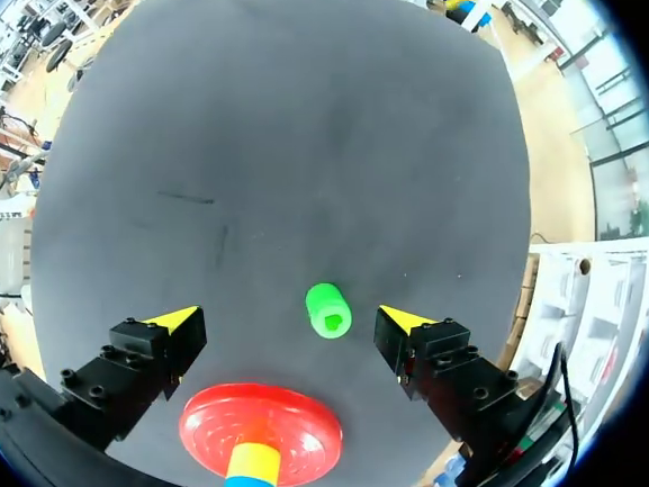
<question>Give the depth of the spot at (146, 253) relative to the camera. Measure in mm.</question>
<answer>174 mm</answer>
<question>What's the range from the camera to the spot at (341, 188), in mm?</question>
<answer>189 mm</answer>
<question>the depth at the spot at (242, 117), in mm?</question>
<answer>181 mm</answer>
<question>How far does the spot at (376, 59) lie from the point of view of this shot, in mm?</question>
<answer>191 mm</answer>
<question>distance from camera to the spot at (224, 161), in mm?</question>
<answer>180 mm</answer>
